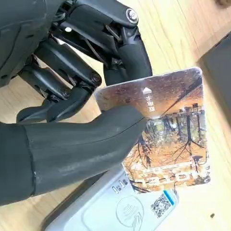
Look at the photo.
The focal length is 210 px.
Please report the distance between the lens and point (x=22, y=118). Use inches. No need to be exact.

Around 6 inches.

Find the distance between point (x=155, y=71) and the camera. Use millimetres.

Around 243 millimetres.

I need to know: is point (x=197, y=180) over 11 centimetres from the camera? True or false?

True.

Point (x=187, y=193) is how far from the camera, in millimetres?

Around 272 millimetres.

